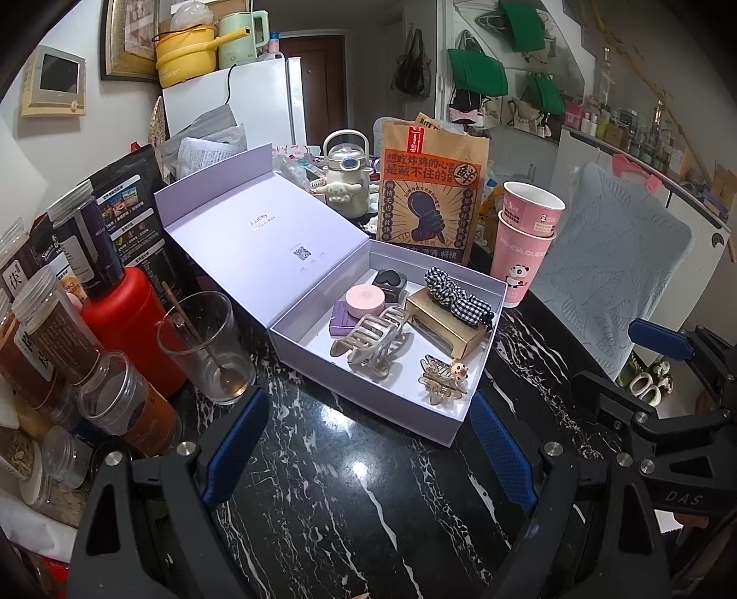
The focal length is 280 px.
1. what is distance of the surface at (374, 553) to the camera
About 18.0 cm from the camera.
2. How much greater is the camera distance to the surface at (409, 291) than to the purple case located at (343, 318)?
About 6.1 cm further away.
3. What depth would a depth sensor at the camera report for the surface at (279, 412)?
Its depth is about 28.5 cm.
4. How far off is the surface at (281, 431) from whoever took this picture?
I'd estimate 26.9 cm.
